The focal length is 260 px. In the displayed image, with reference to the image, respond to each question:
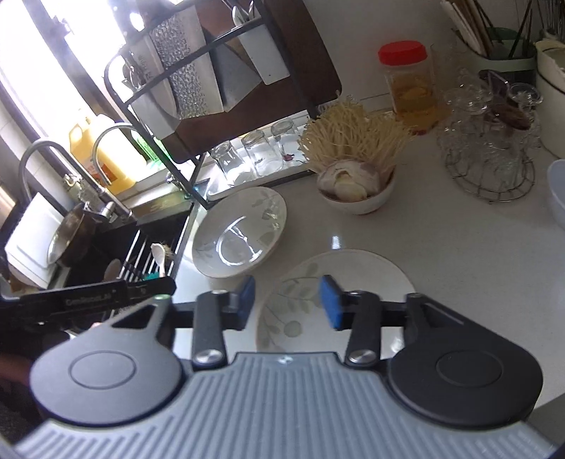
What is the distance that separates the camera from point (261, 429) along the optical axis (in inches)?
1.38

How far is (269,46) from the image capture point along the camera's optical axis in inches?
12.41

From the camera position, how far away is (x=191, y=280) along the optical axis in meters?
0.44

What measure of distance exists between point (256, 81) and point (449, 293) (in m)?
0.41

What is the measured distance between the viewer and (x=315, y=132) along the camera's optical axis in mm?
365

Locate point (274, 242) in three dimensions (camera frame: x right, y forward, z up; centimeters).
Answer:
(-1.7, 37.9, -3.4)

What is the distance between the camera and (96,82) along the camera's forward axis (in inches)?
23.19

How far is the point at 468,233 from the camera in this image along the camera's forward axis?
288 mm

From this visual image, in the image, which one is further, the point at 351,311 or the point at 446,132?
the point at 446,132

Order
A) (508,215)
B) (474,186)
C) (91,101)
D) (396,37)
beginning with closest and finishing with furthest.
(508,215)
(474,186)
(396,37)
(91,101)

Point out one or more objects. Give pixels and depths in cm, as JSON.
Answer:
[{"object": "dark dish rack", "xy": [233, 35], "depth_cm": 29.5}, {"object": "red-lidded jar", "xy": [410, 84], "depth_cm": 38.6}, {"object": "white bowl", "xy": [367, 203], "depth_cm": 32.1}, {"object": "sink", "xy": [117, 247], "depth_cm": 82.4}, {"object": "pale counter", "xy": [441, 240], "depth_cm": 30.2}]

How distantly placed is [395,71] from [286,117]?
0.736ft

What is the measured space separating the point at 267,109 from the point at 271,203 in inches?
6.96

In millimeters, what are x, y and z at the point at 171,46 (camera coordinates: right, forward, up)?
(-173, 301, 258)

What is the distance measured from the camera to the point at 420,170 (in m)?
0.39

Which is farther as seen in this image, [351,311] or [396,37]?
[396,37]

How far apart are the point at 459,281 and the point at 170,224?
642 mm

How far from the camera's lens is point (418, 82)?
1.237 ft
